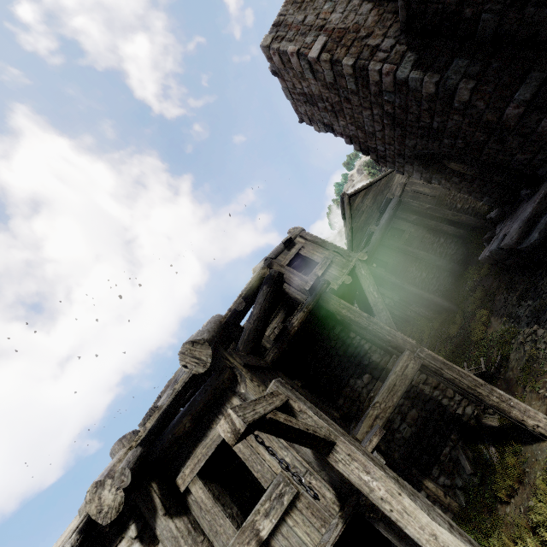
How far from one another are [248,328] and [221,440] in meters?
3.28

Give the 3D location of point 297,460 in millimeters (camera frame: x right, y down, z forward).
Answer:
(364, 2787, 4082)

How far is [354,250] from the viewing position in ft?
60.7

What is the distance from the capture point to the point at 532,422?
5.22m

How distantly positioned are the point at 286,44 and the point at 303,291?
8.38 meters

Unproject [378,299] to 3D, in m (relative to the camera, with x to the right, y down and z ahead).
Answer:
(3.51, 0.87, 9.16)

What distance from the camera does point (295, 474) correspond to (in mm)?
2004

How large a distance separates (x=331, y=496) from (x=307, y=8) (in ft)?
42.5

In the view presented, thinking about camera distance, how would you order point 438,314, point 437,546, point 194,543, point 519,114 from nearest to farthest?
point 437,546, point 194,543, point 519,114, point 438,314

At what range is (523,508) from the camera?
4.96m

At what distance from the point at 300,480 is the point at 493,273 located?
13.3 meters

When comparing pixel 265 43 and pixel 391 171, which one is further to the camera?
pixel 391 171

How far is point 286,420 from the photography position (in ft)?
8.69

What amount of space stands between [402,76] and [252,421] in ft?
30.3

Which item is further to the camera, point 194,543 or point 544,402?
point 544,402

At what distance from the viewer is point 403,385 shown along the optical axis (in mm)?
6070

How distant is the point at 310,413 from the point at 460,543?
1605mm

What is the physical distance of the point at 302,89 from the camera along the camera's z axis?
1077 centimetres

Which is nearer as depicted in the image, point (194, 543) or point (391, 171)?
point (194, 543)

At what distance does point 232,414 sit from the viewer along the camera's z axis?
2.10 metres

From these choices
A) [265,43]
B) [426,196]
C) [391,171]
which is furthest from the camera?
[391,171]

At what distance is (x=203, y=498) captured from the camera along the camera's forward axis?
13.9ft

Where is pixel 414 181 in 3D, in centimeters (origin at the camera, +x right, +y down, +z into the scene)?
(942, -616, 1833)
